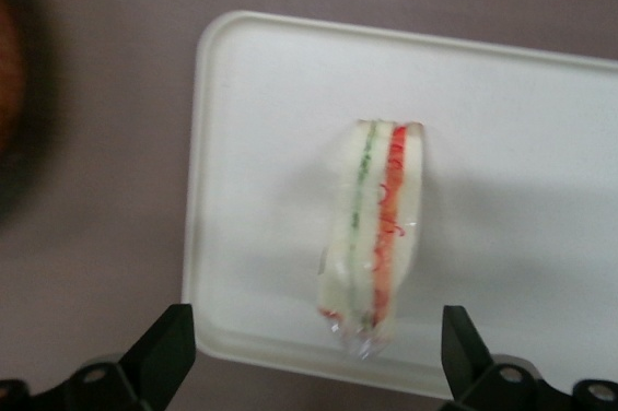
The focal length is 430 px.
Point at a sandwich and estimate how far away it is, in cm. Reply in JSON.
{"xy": [373, 234], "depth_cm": 26.0}
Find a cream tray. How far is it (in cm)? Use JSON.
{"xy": [536, 159], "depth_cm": 29.8}
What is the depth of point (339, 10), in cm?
29.2
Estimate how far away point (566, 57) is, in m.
0.283
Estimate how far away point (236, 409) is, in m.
0.361
